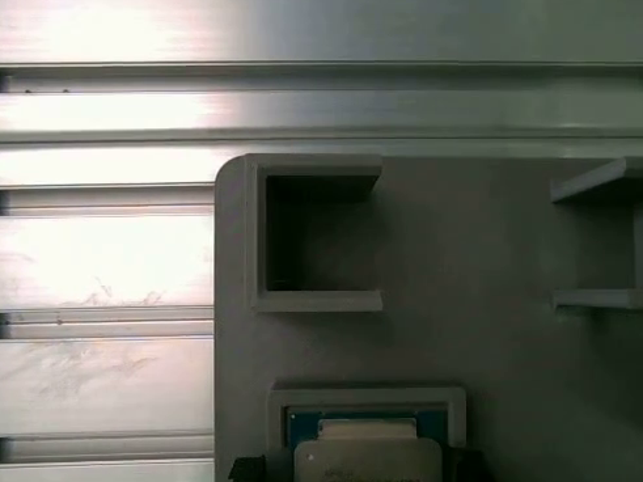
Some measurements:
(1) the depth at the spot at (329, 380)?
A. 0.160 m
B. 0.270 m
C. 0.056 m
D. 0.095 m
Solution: A.
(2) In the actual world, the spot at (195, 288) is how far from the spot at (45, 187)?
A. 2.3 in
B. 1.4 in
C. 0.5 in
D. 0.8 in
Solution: A.
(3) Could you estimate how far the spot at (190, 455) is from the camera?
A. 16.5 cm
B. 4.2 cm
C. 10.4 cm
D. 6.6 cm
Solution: A.
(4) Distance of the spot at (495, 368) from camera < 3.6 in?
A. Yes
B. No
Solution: B.
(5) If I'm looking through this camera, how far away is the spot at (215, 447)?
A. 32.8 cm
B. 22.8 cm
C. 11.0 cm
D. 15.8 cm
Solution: D.
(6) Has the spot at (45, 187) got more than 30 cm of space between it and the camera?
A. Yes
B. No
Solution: B.
